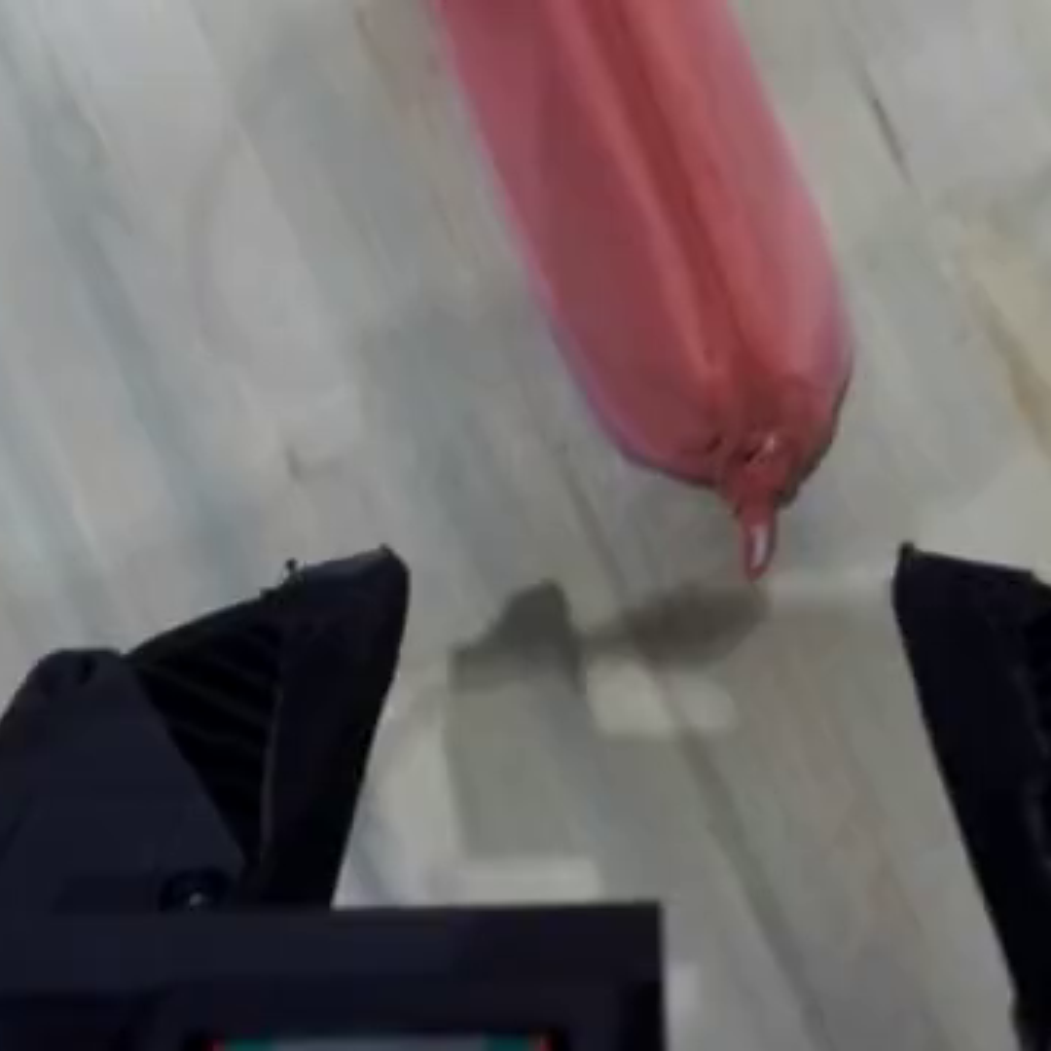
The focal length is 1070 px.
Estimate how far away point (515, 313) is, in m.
0.33
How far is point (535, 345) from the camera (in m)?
0.33
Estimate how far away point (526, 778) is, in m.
0.33
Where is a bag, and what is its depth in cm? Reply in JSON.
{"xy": [670, 223], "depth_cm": 24.7}
